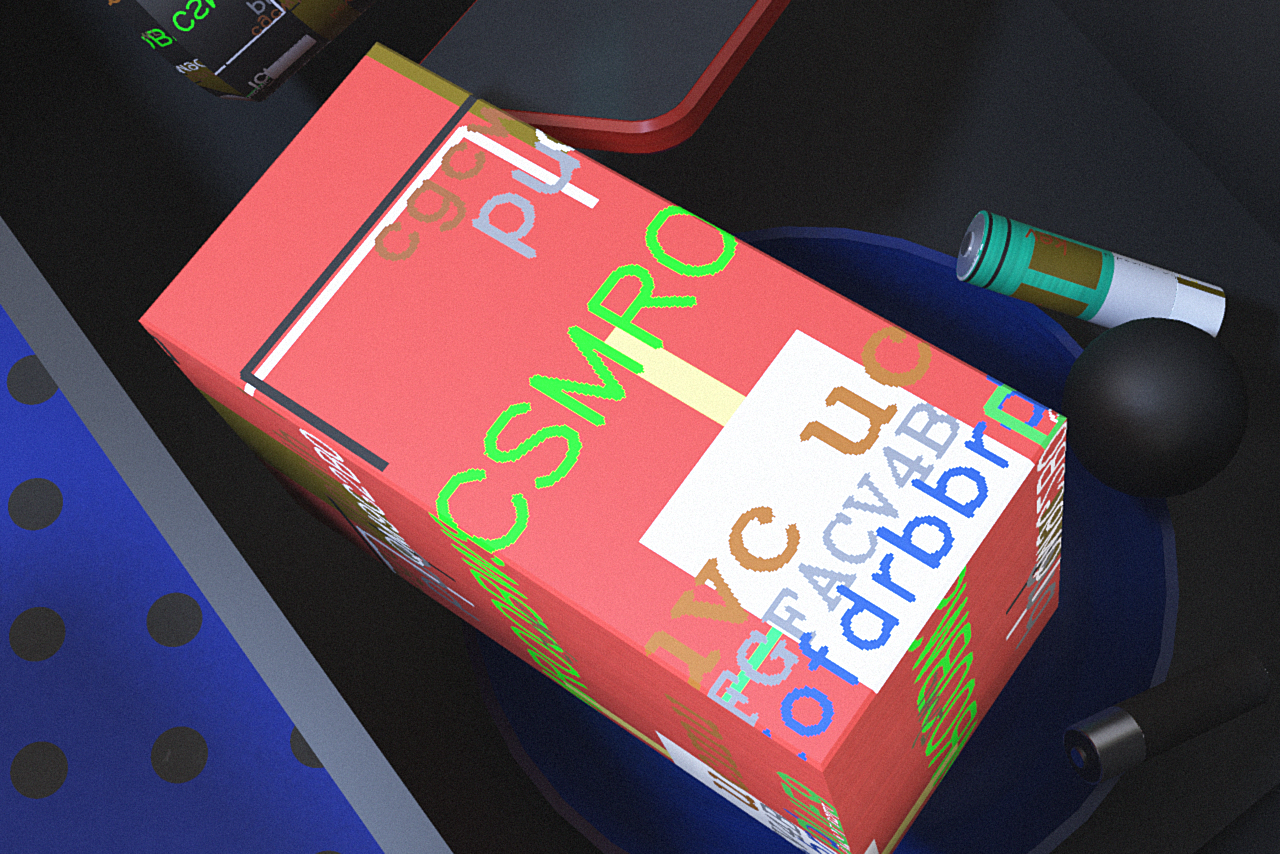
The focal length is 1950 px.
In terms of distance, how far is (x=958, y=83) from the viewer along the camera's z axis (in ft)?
1.836

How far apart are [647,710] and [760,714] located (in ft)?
0.190

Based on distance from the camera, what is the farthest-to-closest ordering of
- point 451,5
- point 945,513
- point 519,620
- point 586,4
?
point 451,5
point 586,4
point 519,620
point 945,513

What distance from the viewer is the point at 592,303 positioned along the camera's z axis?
33.0 cm

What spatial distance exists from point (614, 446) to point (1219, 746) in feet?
0.819

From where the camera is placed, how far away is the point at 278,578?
0.509m

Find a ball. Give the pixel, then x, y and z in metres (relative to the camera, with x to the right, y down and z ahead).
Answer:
(1155, 407), at (0.116, -0.004, 0.441)

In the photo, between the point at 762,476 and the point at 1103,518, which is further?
the point at 1103,518

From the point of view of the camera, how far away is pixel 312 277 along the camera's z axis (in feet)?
1.121

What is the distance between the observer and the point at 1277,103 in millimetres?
506

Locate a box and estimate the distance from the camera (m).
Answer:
[632,450], 0.317 m

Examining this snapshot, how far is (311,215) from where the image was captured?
34.7 cm

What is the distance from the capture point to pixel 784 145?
0.552 m

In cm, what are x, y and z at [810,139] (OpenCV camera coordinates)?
(4.8, -8.1, 55.3)

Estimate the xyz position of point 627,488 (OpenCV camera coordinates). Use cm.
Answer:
(-0.2, 1.0, 31.4)

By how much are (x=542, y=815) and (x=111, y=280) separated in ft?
0.617

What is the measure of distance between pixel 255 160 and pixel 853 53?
173 mm

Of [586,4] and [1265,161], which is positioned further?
[1265,161]

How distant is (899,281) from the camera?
1.654ft
